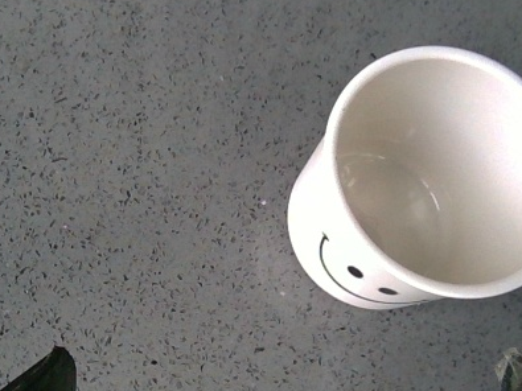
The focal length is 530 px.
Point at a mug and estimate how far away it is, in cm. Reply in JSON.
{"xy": [436, 190], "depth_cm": 26.7}
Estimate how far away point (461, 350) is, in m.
0.266
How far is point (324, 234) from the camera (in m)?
0.203
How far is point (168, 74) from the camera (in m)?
0.270
